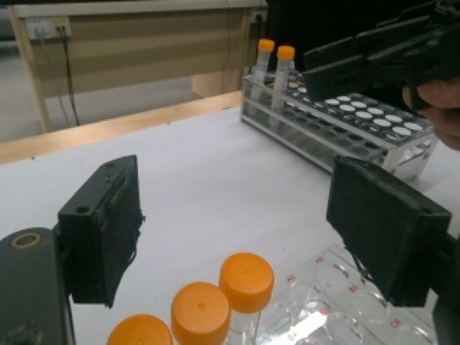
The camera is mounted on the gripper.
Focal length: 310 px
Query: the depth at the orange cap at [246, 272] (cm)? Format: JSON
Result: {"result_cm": 11.8}
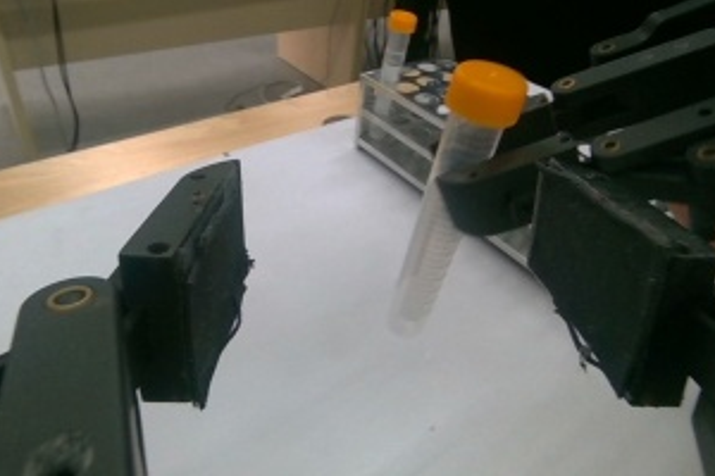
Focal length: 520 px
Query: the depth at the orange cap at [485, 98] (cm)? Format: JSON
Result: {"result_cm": 13.8}
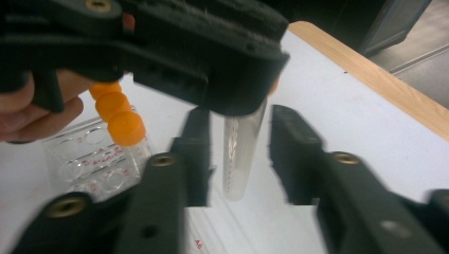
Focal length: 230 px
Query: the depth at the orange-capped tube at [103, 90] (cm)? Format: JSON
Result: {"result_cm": 15.4}
